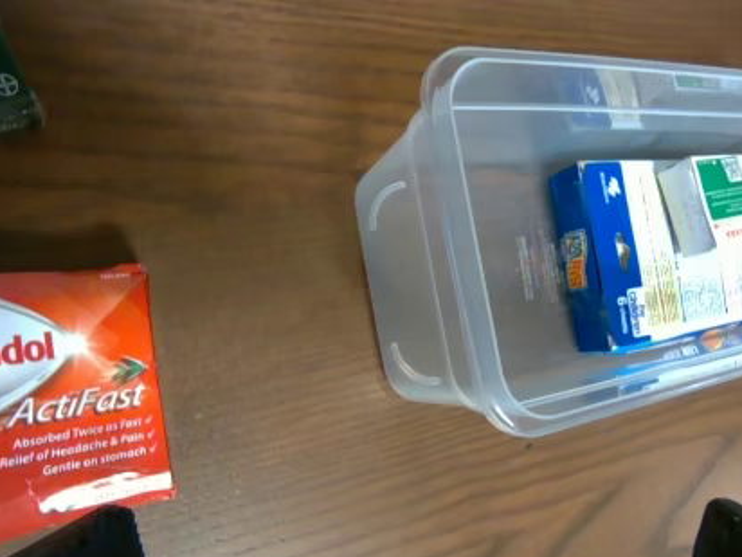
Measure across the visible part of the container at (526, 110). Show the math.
True size ~ 13.2 cm
Opposite edges: (609, 59), (675, 393)
Size in the image = sqrt((675 - 609)**2 + (393 - 59)**2) = 340 px
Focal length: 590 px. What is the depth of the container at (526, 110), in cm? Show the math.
Depth = focal length * true size / size in the image = 590 * 13.2 / 340 = 22.9 cm
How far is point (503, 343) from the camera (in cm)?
30.5
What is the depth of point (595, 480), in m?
0.325
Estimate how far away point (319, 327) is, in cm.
26.4
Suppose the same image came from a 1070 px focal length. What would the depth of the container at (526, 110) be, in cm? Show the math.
Depth = focal length * true size / size in the image = 1070 * 13.2 / 340 = 41.5 cm
